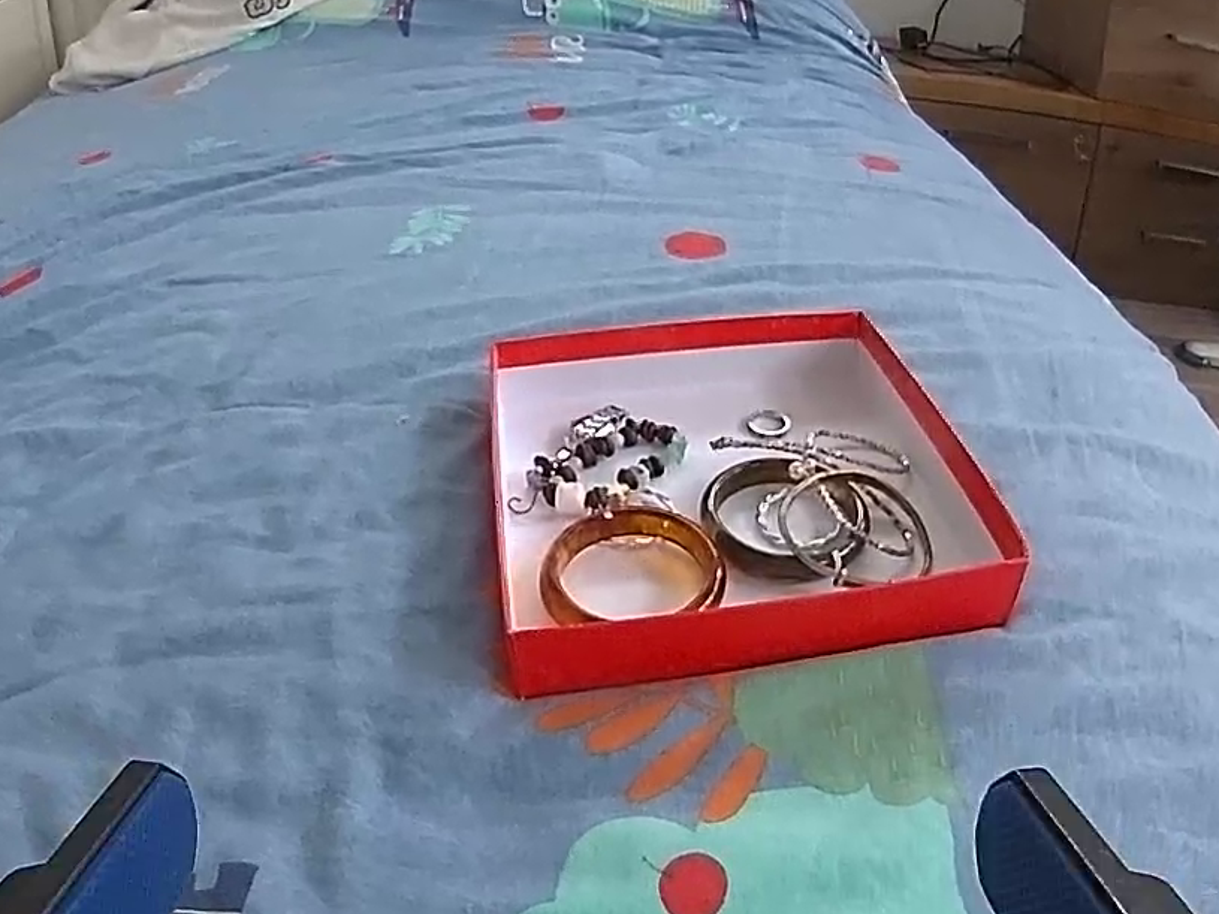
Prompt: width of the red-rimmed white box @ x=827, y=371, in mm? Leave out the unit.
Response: 219

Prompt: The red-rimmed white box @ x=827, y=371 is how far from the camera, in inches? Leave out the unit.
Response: 19

